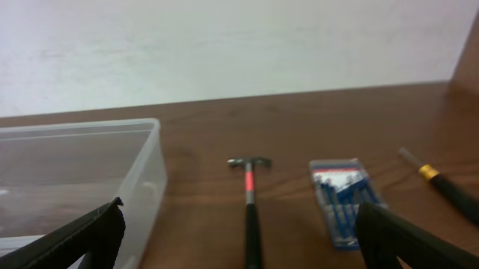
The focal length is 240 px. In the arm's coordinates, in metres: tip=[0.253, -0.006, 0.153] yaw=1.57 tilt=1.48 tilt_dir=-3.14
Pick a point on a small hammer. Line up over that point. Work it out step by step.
Small hammer: pixel (250, 205)
Going straight down, the gripper lands: below the picture
Error right in the picture ≈ 0.000 m
Error up in the picture ≈ 0.159 m
Picture right, in the arm's axes = (cos(yaw), sin(yaw)) = (cos(1.57), sin(1.57)) = (0.001, 1.000)
Picture up, in the arm's axes = (-sin(yaw), cos(yaw)) = (-1.000, 0.001)
Move = error right × picture right + error up × picture up = 0.000 × (0.001, 1.000) + 0.159 × (-1.000, 0.001) = (-0.159, 0.000) m
Target = tip + move = (0.253, -0.006) + (-0.159, 0.000) = (0.094, -0.006) m
Distance to move = √((-0.159)² + 0.000²) = 0.159 m
Lined up to begin with (within 0.02 m)? 0.159 ≥ 0.02, so no
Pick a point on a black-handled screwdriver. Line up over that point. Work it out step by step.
Black-handled screwdriver: pixel (442, 183)
Going straight down, the gripper lands: below the picture
Error right in the picture ≈ 0.247 m
Error up in the picture ≈ 0.170 m
Picture right, in the arm's axes = (cos(yaw), sin(yaw)) = (cos(1.57), sin(1.57)) = (0.001, 1.000)
Picture up, in the arm's axes = (-sin(yaw), cos(yaw)) = (-1.000, 0.001)
Move = error right × picture right + error up × picture up = 0.247 × (0.001, 1.000) + 0.170 × (-1.000, 0.001) = (-0.170, 0.247) m
Target = tip + move = (0.253, -0.006) + (-0.170, 0.247) = (0.083, 0.241) m
Distance to move = √((-0.170)² + 0.247²) = 0.300 m
Lined up to begin with (within 0.02 m)? 0.300 ≥ 0.02, so no
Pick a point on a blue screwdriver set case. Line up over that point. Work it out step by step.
Blue screwdriver set case: pixel (342, 196)
Going straight down, the gripper lands: below the picture
Error right in the picture ≈ 0.120 m
Error up in the picture ≈ 0.166 m
Picture right, in the arm's axes = (cos(yaw), sin(yaw)) = (cos(1.57), sin(1.57)) = (0.001, 1.000)
Picture up, in the arm's axes = (-sin(yaw), cos(yaw)) = (-1.000, 0.001)
Move = error right × picture right + error up × picture up = 0.120 × (0.001, 1.000) + 0.166 × (-1.000, 0.001) = (-0.166, 0.120) m
Target = tip + move = (0.253, -0.006) + (-0.166, 0.120) = (0.087, 0.114) m
Distance to move = √((-0.166)² + 0.120²) = 0.205 m
Lined up to begin with (within 0.02 m)? 0.205 ≥ 0.02, so no
